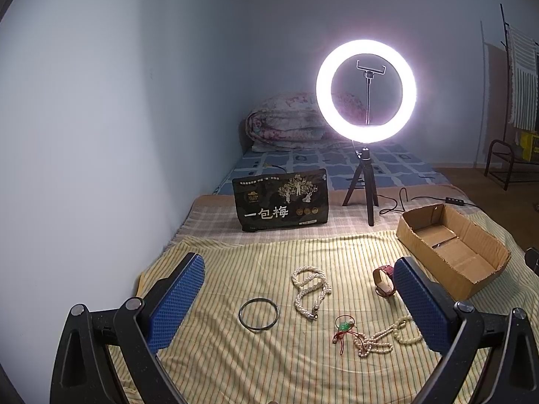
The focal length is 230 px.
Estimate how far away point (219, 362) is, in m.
0.265
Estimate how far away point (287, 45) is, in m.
1.516
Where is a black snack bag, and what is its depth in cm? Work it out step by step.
Pixel: (281, 204)
Edge pixels: (235, 205), (328, 195)
Span in pixels = sqrt((328 - 235)**2 + (205 - 195)**2) = 94 px
Actual span ~ 24.0 cm
Distance = focal length * actual span / span in pixels = 230 * 24.0 / 94 = 58.7 cm
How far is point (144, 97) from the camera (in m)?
0.435
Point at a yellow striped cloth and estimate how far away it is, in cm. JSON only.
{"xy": [259, 365], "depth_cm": 26.7}
